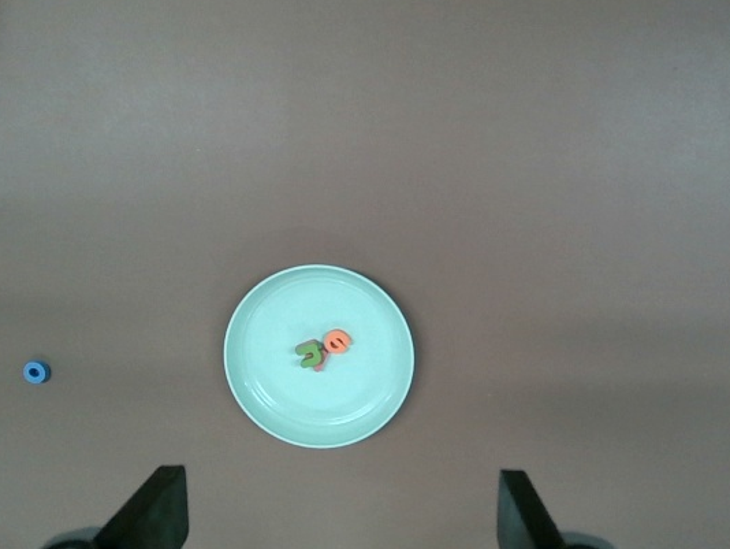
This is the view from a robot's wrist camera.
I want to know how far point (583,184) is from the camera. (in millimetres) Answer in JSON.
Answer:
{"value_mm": 527}
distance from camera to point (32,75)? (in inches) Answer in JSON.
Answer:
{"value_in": 21.7}
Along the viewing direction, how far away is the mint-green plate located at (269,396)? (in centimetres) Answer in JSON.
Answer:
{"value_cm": 58.0}
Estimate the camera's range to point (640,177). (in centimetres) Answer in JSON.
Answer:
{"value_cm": 52.2}
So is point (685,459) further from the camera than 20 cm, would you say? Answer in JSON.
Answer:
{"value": true}
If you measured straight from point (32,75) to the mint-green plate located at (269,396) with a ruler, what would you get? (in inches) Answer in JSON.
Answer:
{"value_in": 16.2}
